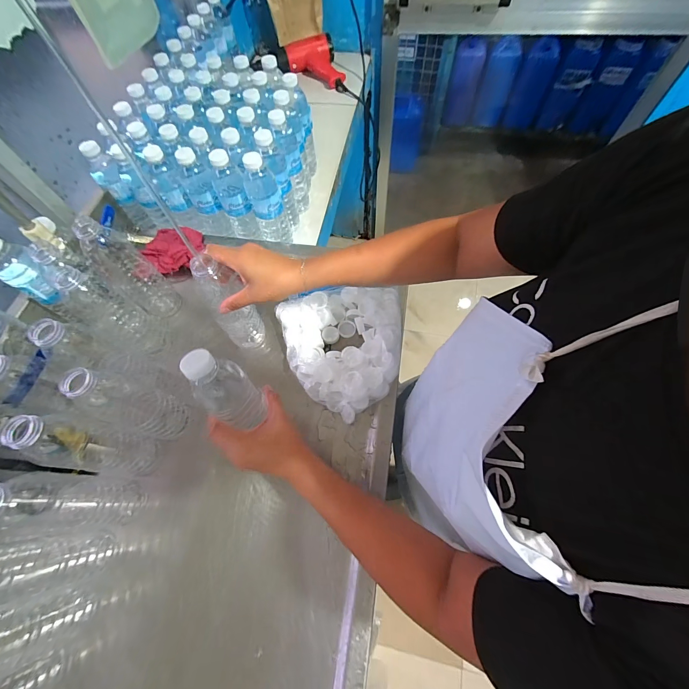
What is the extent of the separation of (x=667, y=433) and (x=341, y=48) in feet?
4.45

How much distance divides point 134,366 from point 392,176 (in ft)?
6.70

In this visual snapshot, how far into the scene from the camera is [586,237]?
0.24 meters

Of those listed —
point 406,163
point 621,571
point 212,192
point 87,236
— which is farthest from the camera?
point 406,163

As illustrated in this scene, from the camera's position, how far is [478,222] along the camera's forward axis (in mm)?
367

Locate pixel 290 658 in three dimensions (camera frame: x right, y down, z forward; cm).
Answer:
(-6.9, 39.6, 39.3)

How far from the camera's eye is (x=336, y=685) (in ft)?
1.19

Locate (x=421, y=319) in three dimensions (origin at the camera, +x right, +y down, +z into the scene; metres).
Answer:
(0.390, -0.128, 1.570)

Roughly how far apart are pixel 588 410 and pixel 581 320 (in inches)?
2.40

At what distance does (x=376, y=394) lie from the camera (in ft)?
1.60

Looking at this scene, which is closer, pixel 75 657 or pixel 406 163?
pixel 75 657

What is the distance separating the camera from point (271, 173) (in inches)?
22.85

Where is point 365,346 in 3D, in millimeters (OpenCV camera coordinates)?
(33, 3, 504)

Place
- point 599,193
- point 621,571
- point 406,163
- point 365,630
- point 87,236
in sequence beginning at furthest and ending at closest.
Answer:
point 406,163 → point 87,236 → point 365,630 → point 599,193 → point 621,571

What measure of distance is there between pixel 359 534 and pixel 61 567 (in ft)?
1.13

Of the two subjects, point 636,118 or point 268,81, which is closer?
point 268,81

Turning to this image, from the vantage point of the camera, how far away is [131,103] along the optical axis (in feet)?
2.14

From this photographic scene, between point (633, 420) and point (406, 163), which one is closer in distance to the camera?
point (633, 420)

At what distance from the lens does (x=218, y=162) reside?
1.740ft

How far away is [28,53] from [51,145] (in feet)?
0.42

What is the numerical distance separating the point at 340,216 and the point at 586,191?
1479mm

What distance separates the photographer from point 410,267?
1.371 feet

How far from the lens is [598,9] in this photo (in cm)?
85.8
